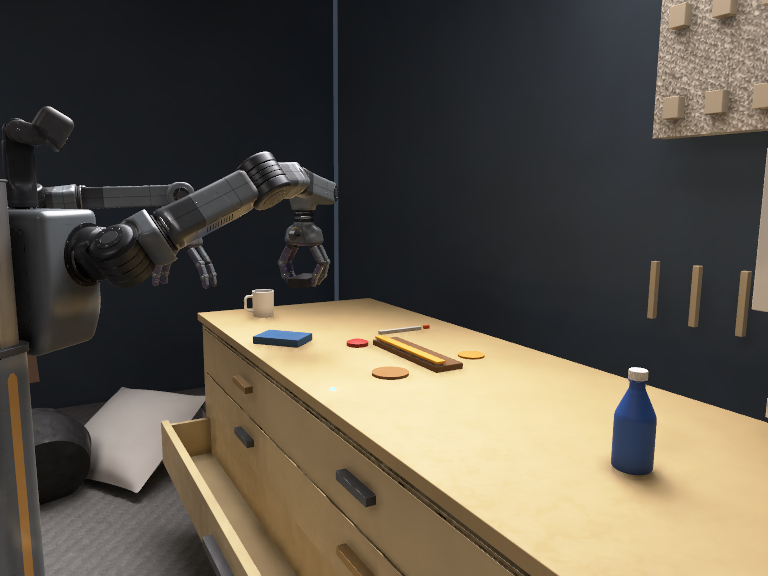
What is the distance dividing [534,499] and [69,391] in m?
3.623

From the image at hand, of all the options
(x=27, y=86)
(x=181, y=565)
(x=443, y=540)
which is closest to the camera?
(x=443, y=540)

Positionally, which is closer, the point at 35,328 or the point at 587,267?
the point at 35,328

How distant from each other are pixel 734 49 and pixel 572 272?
93.4cm

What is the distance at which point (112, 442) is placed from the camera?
9.214ft

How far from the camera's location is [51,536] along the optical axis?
2.396 metres

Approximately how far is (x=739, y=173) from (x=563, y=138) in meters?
0.702

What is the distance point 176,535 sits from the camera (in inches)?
94.85

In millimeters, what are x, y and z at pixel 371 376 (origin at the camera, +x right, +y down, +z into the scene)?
(-33, 235, 1630)

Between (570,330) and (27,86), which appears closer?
(570,330)

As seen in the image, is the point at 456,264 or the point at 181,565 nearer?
the point at 181,565

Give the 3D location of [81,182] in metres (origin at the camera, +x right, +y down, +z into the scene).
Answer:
(-1.829, -0.638, 3.713)

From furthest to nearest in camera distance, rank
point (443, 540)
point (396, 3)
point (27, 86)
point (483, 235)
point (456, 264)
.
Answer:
1. point (27, 86)
2. point (396, 3)
3. point (456, 264)
4. point (483, 235)
5. point (443, 540)

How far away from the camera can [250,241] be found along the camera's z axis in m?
4.278

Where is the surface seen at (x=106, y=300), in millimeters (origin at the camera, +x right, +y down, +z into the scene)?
(-1749, 79, 3870)

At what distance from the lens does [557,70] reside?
7.635 feet

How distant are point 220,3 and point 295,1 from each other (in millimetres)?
525

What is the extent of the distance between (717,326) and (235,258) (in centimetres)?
315.5

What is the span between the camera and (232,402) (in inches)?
84.25

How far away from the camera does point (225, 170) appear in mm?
4127

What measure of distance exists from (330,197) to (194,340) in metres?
2.719

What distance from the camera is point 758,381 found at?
1750 mm

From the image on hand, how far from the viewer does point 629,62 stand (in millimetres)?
2049
